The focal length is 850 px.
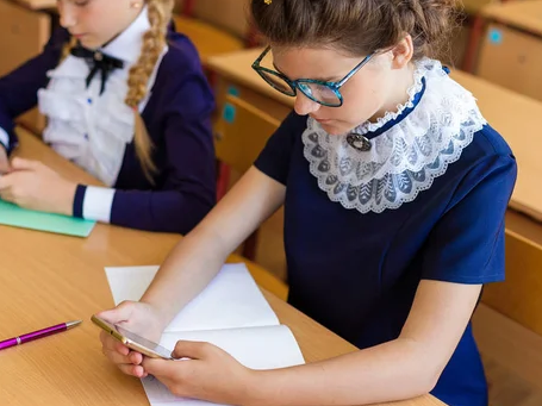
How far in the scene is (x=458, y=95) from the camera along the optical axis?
1281 millimetres

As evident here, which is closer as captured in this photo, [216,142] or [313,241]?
[313,241]

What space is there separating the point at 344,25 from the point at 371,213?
0.34 metres

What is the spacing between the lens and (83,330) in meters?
1.20

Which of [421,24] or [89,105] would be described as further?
[89,105]

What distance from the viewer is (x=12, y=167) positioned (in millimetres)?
1552

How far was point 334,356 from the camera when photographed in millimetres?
1195

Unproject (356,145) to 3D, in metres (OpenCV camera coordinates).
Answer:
(0.13, -0.09, 1.32)

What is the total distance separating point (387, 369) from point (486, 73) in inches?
95.5

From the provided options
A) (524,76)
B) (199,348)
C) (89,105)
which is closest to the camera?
(199,348)

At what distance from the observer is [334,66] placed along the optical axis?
113cm

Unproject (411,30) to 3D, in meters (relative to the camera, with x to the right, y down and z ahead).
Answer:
(0.19, -0.23, 1.14)

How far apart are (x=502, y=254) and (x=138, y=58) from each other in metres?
0.84

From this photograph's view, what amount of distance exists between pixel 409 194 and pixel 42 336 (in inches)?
22.5

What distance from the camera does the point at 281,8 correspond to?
1119mm

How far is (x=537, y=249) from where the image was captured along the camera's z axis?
1.40 metres

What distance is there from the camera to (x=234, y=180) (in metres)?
2.35

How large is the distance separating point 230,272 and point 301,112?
0.37 meters

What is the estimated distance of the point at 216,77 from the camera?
2875mm

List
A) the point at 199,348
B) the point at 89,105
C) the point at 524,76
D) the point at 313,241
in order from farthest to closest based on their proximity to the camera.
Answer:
1. the point at 524,76
2. the point at 89,105
3. the point at 313,241
4. the point at 199,348

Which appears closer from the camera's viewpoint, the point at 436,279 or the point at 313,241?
the point at 436,279

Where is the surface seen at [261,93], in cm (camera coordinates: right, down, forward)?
(-3, -30, 232)

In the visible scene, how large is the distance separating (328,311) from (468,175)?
38cm
